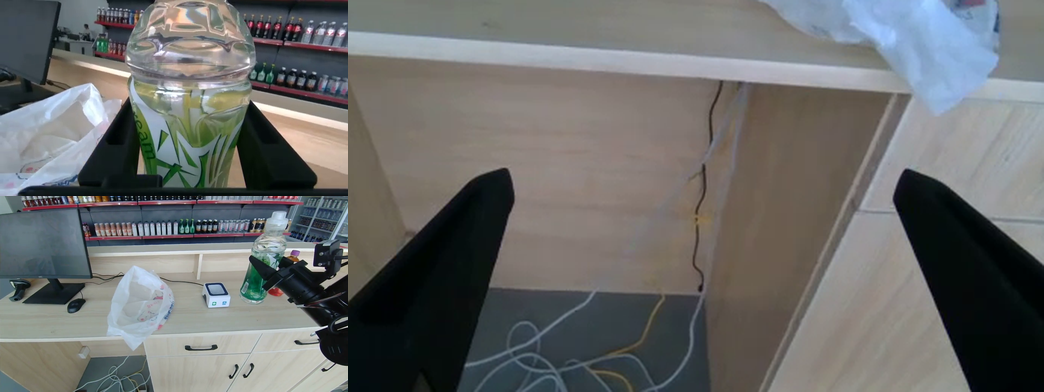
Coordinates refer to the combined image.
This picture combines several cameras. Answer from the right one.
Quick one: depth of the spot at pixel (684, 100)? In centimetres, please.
91.1cm

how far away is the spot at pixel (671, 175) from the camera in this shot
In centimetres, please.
102.9cm

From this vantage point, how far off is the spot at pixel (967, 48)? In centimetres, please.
32.7cm

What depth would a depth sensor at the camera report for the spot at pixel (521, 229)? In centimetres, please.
111.4cm

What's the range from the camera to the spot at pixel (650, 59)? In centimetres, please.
35.9cm

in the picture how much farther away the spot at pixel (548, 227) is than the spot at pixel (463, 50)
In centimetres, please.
76.9cm

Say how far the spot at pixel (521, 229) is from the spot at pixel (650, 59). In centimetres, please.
85.8cm

